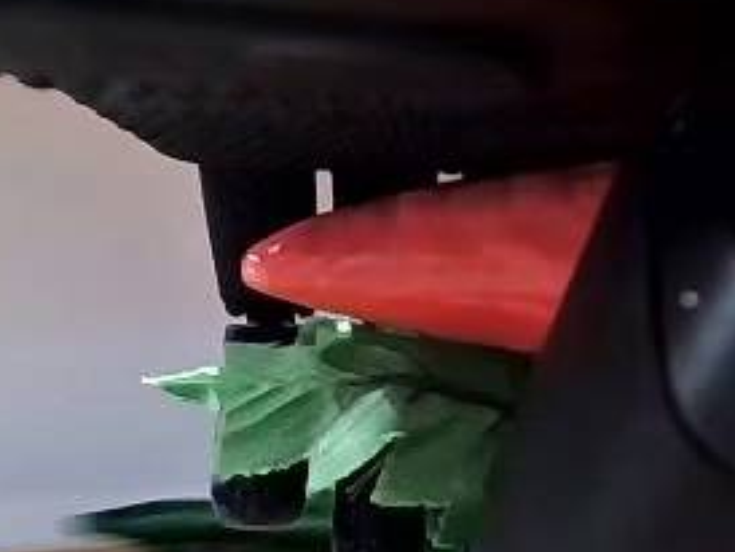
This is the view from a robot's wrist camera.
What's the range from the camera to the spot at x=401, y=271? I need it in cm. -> 9.6 centimeters.
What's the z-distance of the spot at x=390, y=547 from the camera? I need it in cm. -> 13.2 centimeters.
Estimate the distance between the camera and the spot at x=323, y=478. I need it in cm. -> 11.7 centimeters.
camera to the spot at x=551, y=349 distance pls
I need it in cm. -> 6.6 centimeters.
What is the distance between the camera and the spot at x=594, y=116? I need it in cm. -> 6.4 centimeters.
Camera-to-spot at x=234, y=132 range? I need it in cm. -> 7.7 centimeters.
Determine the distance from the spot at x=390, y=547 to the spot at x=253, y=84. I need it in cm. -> 9.1 centimeters.
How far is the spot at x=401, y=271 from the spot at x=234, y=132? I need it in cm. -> 2.7 centimeters.
